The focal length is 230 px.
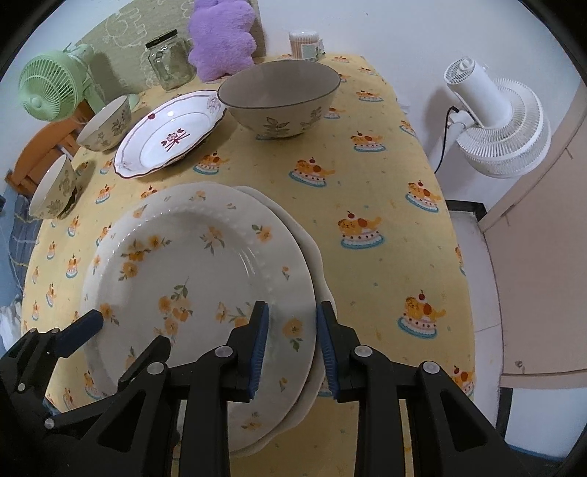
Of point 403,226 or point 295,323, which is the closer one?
point 295,323

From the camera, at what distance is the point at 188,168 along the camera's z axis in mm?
233

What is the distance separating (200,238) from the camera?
16.7cm

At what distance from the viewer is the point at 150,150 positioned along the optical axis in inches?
9.98

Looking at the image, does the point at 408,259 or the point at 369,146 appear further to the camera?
the point at 369,146

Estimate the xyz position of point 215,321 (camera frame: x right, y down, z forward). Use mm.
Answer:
(-54, 50, 151)

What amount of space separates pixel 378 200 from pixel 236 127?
197 mm

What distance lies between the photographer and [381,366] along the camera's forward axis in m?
0.067

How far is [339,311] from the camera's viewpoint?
0.528ft

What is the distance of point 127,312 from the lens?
5.97 inches

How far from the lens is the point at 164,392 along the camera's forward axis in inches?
2.24

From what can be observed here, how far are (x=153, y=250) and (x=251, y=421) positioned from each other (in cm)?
15.2

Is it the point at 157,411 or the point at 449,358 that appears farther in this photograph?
the point at 449,358

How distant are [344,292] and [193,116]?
311mm

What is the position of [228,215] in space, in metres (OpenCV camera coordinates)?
(-0.044, -0.025, 0.152)

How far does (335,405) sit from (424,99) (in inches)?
27.62

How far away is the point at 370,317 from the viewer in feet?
0.515

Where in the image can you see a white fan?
[495, 124]
